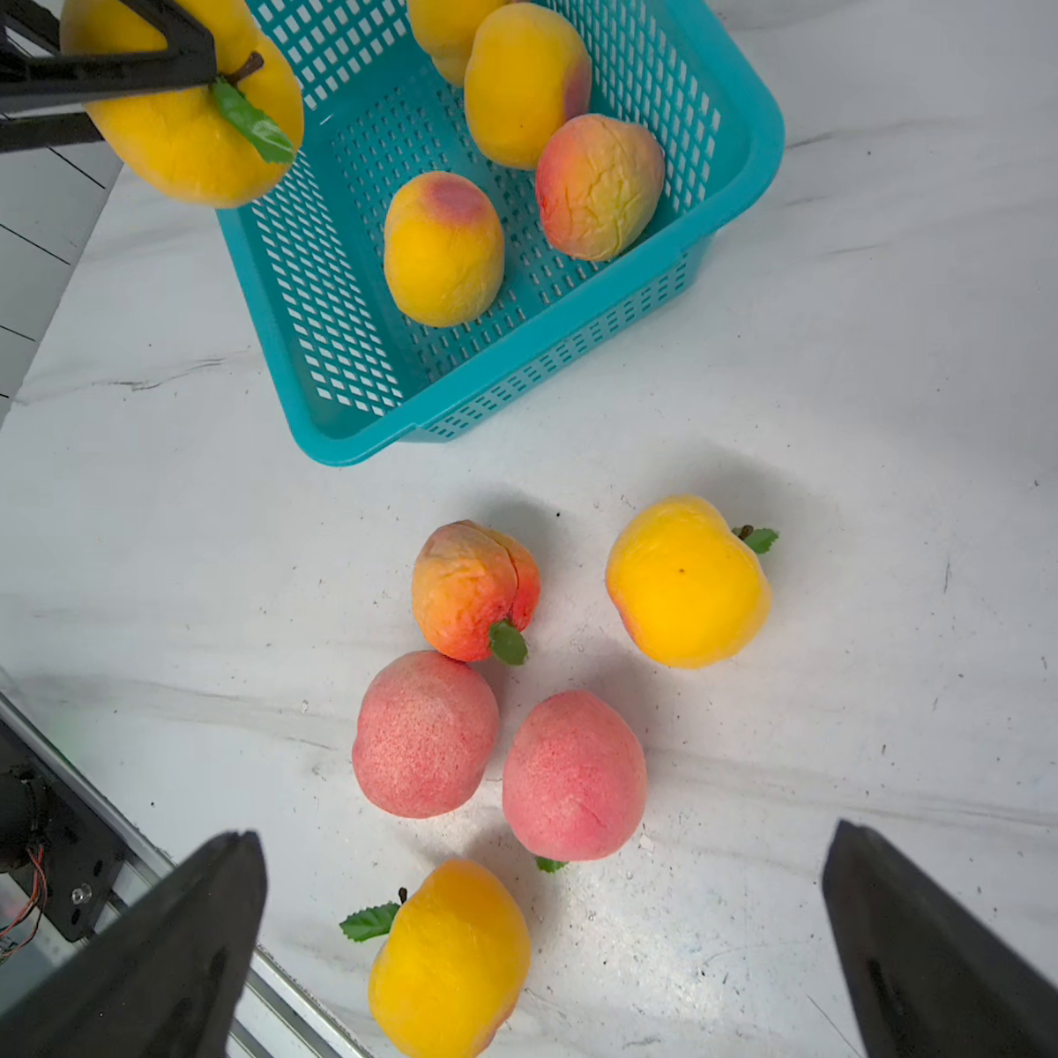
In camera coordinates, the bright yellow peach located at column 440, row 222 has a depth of 33.2 centimeters.
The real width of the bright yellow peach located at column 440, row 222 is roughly 6.8 centimeters.
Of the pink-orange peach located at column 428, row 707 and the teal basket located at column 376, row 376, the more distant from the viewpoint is the teal basket.
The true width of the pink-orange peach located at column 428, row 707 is 6.9 centimeters.
